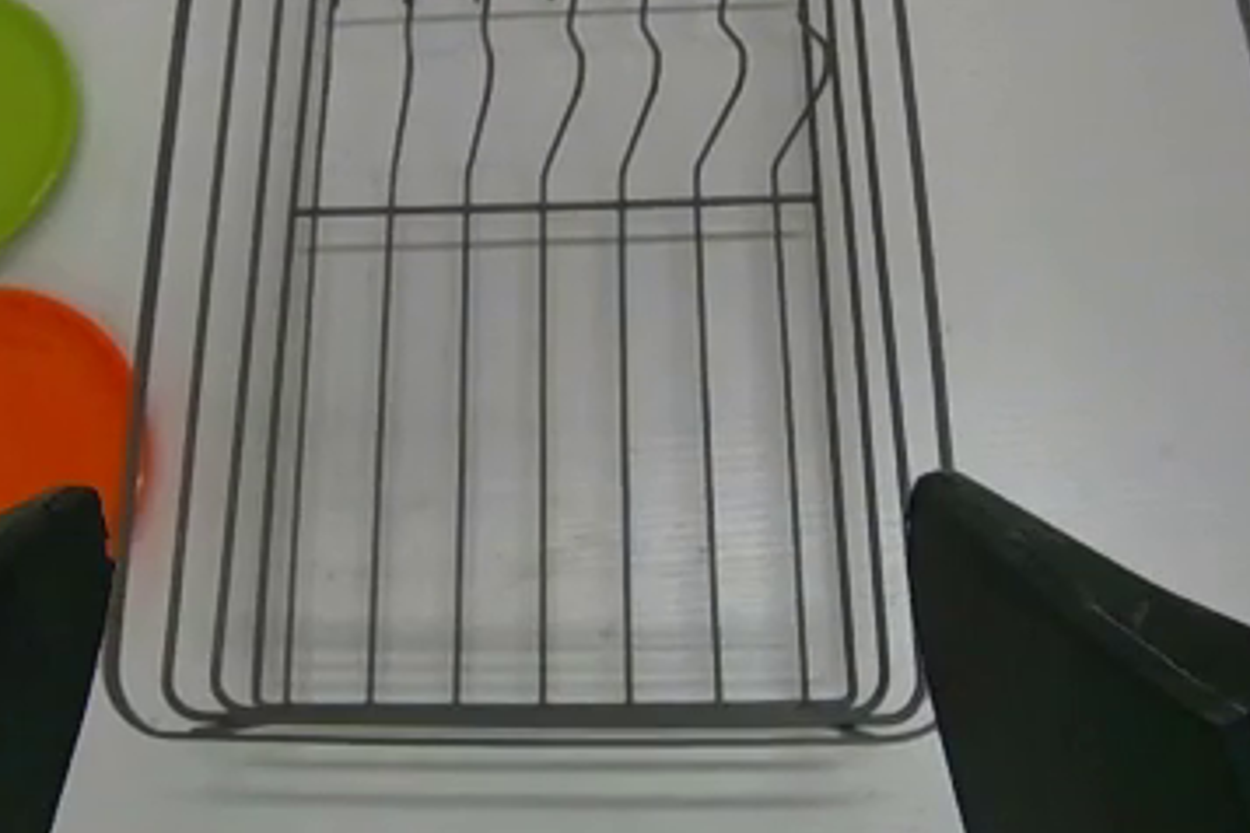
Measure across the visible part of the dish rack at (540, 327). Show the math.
True span ≈ 31.6 cm
Edges: (155, 194), (922, 194)
Span in pixels = 922 - 155 = 767 px
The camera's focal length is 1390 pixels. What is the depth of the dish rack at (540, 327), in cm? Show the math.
Depth = focal length × true span / span in pixels = 1390 × 31.6 / 767 = 57.3 cm
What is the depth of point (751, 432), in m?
0.523
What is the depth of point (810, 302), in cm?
54.1
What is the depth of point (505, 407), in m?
0.534
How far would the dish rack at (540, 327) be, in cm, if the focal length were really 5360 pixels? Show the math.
Depth = focal length × true span / span in pixels = 5360 × 31.6 / 767 = 220.8 cm
